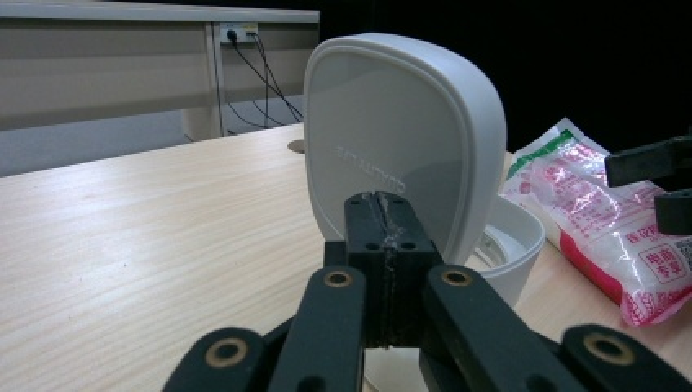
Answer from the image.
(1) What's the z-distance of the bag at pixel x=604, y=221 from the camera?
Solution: 28.0 cm
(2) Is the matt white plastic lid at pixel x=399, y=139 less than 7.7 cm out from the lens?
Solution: no
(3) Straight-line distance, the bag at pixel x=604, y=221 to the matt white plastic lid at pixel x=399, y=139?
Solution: 25.8 cm
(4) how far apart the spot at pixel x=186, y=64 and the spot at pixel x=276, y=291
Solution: 149.6 cm
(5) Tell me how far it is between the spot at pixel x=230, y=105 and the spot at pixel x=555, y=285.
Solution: 161.6 cm
